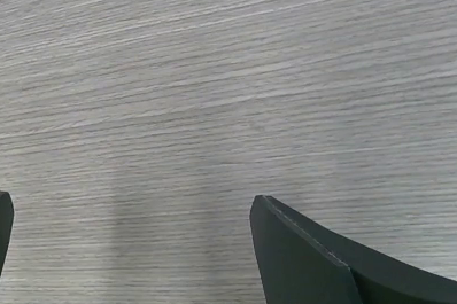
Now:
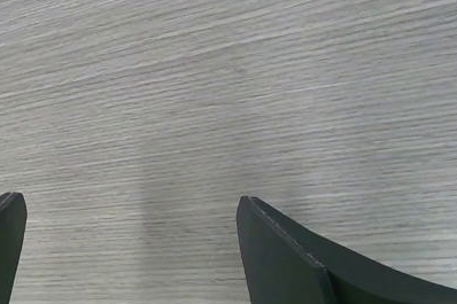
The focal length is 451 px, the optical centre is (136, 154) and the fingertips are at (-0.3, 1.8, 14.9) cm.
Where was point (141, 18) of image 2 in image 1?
[150, 64]
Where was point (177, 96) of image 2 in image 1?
[187, 151]
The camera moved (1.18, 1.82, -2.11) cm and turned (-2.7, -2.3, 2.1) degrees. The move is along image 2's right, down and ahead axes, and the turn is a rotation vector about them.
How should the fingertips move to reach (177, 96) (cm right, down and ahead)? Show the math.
In image 1: (187, 151)
Lens distortion: small
With the camera's turn undone = (187, 151) rotated by (2.7, 2.3, -2.1) degrees = (205, 127)
Parallax in y = 127 − 96 = 31 px
Pixels from centre = 127 − 154 = -27 px
Depth = (focal length × move down − pixels from centre × move ahead) / parallax = (451 × 1.82 − (-27) × (-2.11)) / 31 = (820.82 − 56.97) / 31 = 763.85 / 31 = 24.6 cm
Right of the camera = (x − centre x) × depth / focal length = (177 − 136) × 24.6 / 451 = 2.2 cm
Down from the camera = (y − centre y) × depth / focal length = (96 − 154) × 24.6 / 451 = -3.2 cm
Offset = (right, down, depth) − fingertips = (2.2, -3.2, 24.6) − (-0.3, 1.8, 14.9) = (2.5, -5.0, 9.7) cm
Would the fingertips close on that exact spot? no
